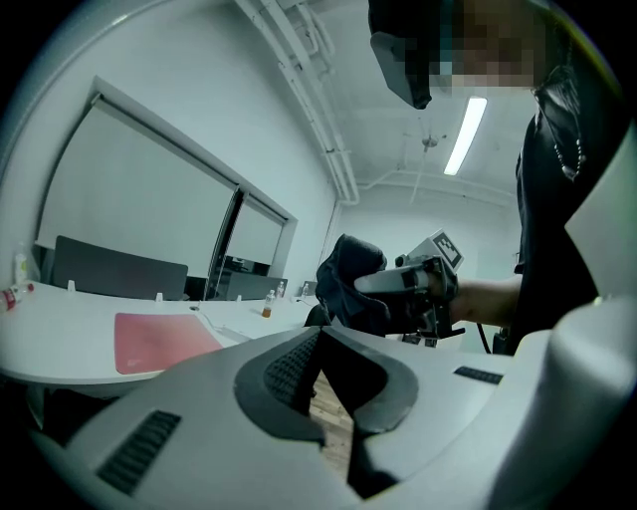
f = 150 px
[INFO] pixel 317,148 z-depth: 200.5 cm
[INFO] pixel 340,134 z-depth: 165.9 cm
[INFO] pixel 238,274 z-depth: 119.0 cm
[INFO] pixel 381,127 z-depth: 164.4 cm
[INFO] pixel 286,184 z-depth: 161.8 cm
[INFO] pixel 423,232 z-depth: 243.8 cm
